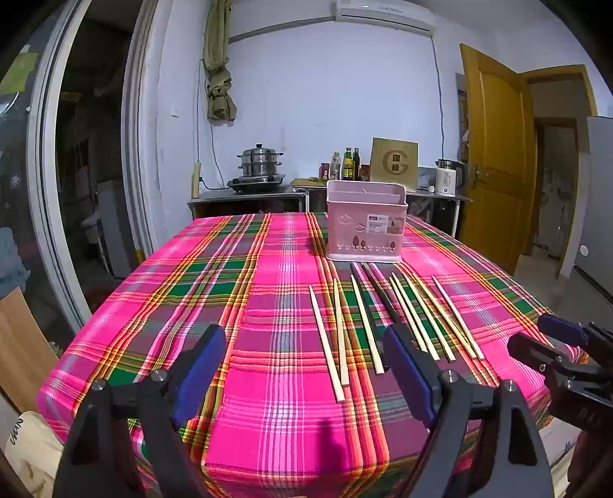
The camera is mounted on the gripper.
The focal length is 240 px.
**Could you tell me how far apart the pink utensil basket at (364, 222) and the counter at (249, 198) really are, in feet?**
3.4

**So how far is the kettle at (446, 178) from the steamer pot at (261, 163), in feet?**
3.9

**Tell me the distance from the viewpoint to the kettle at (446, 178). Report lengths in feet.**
3.9

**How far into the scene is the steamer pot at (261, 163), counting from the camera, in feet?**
4.5

